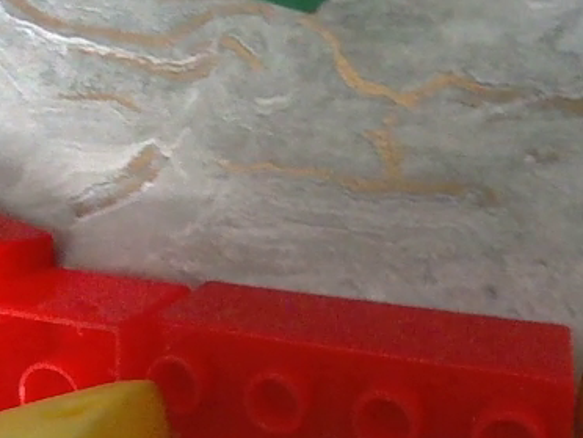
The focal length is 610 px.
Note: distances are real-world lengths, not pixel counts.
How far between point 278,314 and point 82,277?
43 mm

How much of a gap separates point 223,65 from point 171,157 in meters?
0.02

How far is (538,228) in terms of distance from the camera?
91 millimetres

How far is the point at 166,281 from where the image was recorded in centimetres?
12.0

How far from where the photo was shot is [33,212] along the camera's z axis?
0.13 meters

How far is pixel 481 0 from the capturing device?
0.09 meters

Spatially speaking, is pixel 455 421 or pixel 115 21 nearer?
pixel 455 421

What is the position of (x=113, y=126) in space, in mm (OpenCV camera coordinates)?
(-33, -17, 117)

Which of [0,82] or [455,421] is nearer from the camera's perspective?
[455,421]

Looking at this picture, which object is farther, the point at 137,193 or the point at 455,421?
the point at 137,193

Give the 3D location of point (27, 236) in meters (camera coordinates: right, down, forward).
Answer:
(-0.050, 0.003, 0.123)

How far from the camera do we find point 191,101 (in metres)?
0.11

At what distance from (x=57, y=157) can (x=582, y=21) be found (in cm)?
9.8

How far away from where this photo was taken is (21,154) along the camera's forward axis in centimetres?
12.7

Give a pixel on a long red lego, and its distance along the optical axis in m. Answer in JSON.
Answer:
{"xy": [378, 390], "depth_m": 0.083}

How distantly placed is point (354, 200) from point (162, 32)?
0.149 feet

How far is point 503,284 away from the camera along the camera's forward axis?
9.5 cm

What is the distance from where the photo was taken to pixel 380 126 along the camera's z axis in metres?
0.10
